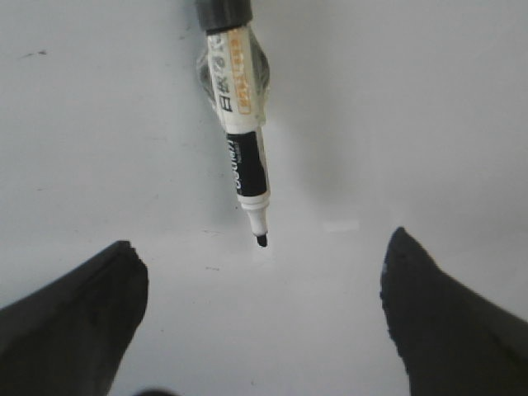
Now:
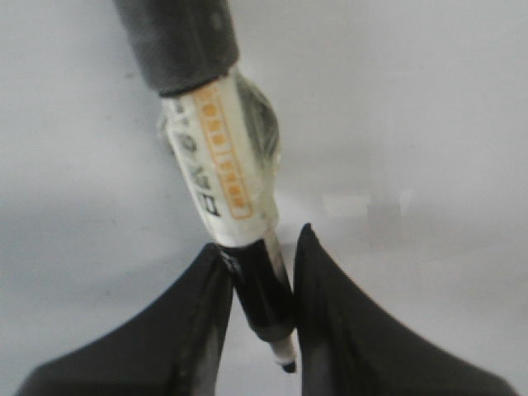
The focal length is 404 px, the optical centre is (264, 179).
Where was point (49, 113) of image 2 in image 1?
[133, 61]
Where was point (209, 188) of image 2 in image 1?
[228, 92]
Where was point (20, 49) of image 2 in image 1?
[121, 21]
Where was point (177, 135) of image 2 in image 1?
[214, 58]
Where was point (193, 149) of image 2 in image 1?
[222, 66]
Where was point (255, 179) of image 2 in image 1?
[256, 90]
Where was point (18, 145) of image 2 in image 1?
[112, 82]
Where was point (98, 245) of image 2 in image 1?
[154, 157]
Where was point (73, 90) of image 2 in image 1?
[148, 46]
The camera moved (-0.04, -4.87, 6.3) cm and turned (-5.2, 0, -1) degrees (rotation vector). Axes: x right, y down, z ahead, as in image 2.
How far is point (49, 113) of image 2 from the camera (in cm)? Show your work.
In image 1: (133, 61)
Lens distortion: small
Corrected for the turn = (133, 61) rotated by (5.2, 0, 1) degrees = (131, 18)
Parallax in y = 18 - 113 = -95 px
Pixels from centre = 18 - 179 = -161 px
Depth = (focal length × move down - pixels from centre × move ahead) / parallax = (404 × (-4.87) - (-161) × 6.3) / (-95) = (-1967.48 - (-1014.3)) / (-95) = -953.18 / (-95) = 10.0 cm
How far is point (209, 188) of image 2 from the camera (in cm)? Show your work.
In image 1: (228, 92)
Lens distortion: small
Corrected for the turn = (228, 92) rotated by (5.2, 0, 1) degrees = (229, 52)
Parallax in y = 52 - 188 = -136 px
Pixels from centre = 52 - 179 = -127 px
Depth = (focal length × move down - pixels from centre × move ahead) / parallax = (404 × (-4.87) - (-127) × 6.3) / (-136) = (-1967.48 - (-800.1)) / (-136) = -1167.38 / (-136) = 8.6 cm
